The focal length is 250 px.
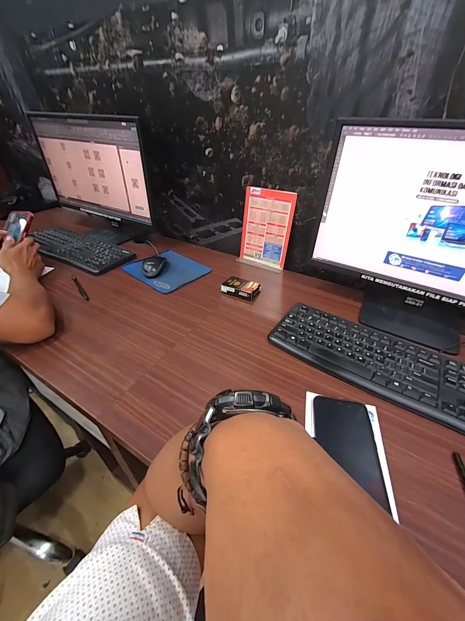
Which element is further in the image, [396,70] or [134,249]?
[134,249]

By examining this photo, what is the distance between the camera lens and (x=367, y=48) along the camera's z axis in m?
0.462

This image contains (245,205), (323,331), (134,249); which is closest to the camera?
(323,331)

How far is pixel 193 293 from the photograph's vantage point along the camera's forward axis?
2.112 ft

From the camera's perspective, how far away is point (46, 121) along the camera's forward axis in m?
0.817

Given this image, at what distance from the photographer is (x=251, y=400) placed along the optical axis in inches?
5.28

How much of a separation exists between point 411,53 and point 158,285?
679mm

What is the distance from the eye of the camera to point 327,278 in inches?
29.00

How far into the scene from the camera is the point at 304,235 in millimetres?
709

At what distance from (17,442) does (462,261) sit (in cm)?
111.2

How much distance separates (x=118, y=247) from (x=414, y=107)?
32.22 inches

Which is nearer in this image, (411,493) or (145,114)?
(411,493)

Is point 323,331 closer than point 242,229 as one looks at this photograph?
Yes

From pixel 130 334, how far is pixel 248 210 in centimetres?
48.7

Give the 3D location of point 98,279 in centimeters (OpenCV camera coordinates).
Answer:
(-37.4, -8.6, 69.9)

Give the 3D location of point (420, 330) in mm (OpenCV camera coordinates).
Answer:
(404, 42, 537)

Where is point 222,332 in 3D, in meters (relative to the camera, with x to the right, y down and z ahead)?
(-0.021, 0.048, 0.539)

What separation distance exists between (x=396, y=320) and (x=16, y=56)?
1.559m

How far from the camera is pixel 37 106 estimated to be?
1.001 meters

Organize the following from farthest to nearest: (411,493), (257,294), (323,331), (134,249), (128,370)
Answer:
1. (134,249)
2. (257,294)
3. (323,331)
4. (128,370)
5. (411,493)

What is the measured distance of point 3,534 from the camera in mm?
563

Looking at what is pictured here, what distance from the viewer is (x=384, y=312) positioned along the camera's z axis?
1.914 ft

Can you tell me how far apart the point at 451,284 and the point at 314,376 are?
325mm
